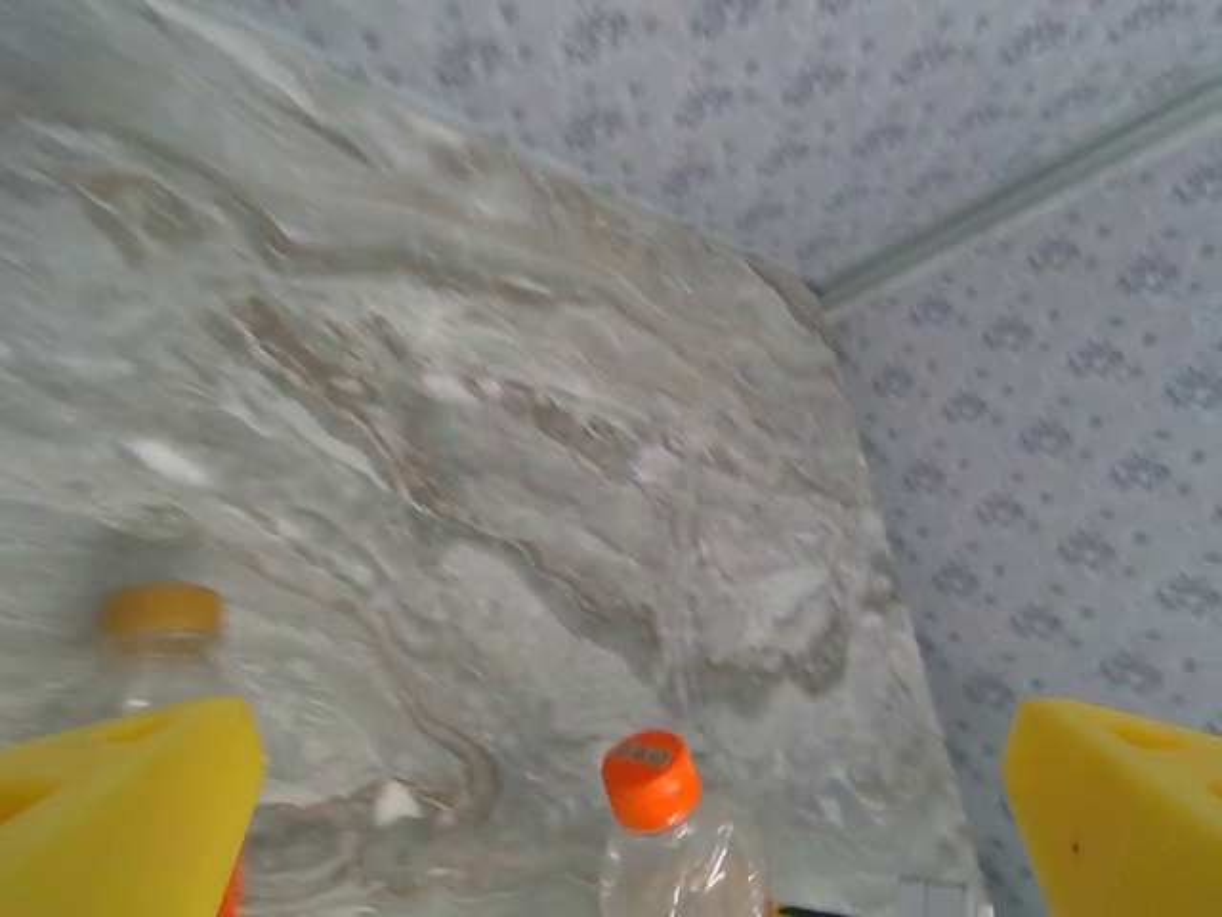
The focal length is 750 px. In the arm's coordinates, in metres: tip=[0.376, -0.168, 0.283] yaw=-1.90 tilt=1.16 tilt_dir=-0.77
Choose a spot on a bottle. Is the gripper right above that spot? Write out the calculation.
Bottle: at (159, 625)
Going straight down, the gripper lands at: (104, 836)
Gap right in the picture ≈ -0.012 m (measured in the arm's xy plane; from this camera angle, the point appears right of the landing spot)
Gap up in the picture ≈ 0.063 m
Picture right, in the arm's axes = (cos(yaw), sin(yaw)) = (cos(-1.90), sin(-1.90)) = (-0.323, -0.946)
Picture up, in the arm's axes = (-sin(yaw), cos(yaw)) = (0.946, -0.323)
Move = gap right · picture right + gap up · picture up = -0.012 · (-0.323, -0.946) + 0.063 · (0.946, -0.323) = (0.063, -0.009) m
New position = tip + move = (0.376, -0.168) + (0.063, -0.009) = (0.439, -0.177) m
Length of the move = √(0.063² + (-0.009)²) = 0.064 m
Lined up (within 0.02 m)? 0.064 ≥ 0.02, so no
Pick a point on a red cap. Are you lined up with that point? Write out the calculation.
Red cap: at (652, 778)
Going straight down, the gripper lands at: (104, 836)
Gap right in the picture ≈ 0.114 m
Gap up in the picture ≈ 0.016 m
Picture right, in the arm's axes = (cos(yaw), sin(yaw)) = (cos(-1.90), sin(-1.90)) = (-0.323, -0.946)
Picture up, in the arm's axes = (-sin(yaw), cos(yaw)) = (0.946, -0.323)
Move = gap right · picture right + gap up · picture up = 0.114 · (-0.323, -0.946) + 0.016 · (0.946, -0.323) = (-0.022, -0.113) m
New position = tip + move = (0.376, -0.168) + (-0.022, -0.113) = (0.354, -0.281) m
Length of the move = √((-0.022)² + (-0.113)²) = 0.115 m
Lined up (within 0.02 m)? 0.115 ≥ 0.02, so no
